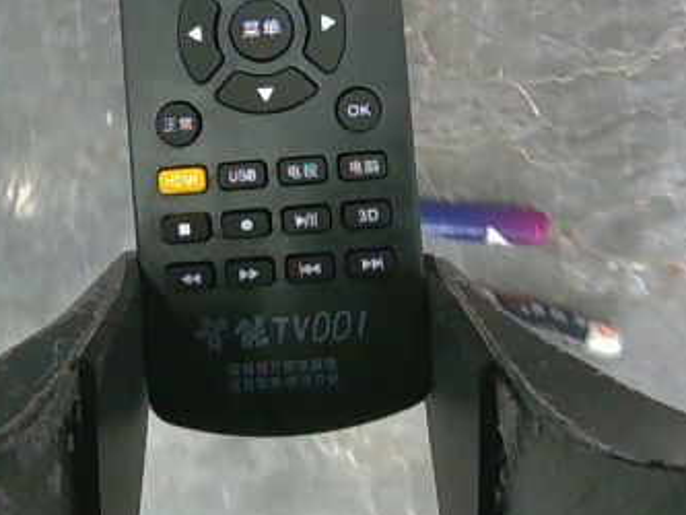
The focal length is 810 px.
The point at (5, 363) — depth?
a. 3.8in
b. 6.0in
a
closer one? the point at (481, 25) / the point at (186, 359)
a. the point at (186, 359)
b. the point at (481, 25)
a
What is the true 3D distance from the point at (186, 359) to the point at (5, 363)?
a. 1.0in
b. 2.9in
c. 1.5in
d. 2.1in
c
